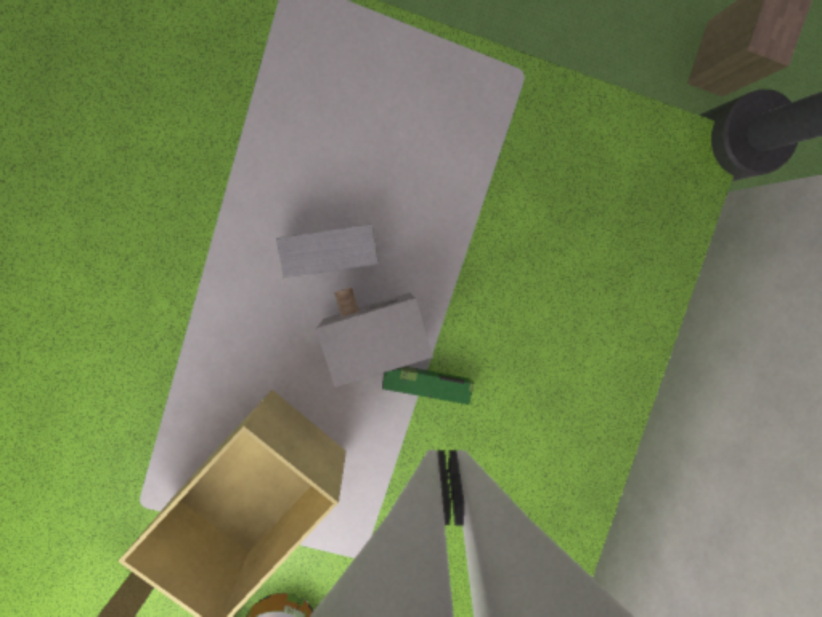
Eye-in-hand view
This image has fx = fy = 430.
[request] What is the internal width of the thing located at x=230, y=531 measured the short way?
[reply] 10.3 cm
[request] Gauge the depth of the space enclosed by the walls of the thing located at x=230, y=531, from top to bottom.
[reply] 10.0 cm
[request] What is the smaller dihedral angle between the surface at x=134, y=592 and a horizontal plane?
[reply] 90°
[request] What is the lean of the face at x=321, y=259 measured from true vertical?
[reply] 90°
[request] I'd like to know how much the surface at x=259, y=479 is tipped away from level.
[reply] 0°
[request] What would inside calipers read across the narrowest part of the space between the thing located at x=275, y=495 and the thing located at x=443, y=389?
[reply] 8.5 cm
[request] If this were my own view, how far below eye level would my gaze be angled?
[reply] 82°
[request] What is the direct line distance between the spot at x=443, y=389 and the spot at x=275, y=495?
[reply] 22.7 cm
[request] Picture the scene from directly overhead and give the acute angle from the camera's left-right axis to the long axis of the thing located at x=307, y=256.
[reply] 9°
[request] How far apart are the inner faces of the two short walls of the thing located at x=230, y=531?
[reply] 15.8 cm
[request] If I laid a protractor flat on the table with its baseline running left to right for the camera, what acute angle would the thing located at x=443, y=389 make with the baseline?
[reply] 12°
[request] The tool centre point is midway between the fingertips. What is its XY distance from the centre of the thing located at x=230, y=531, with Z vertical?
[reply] 24.1 cm
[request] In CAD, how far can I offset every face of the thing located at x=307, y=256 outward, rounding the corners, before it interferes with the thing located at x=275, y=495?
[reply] 12.6 cm
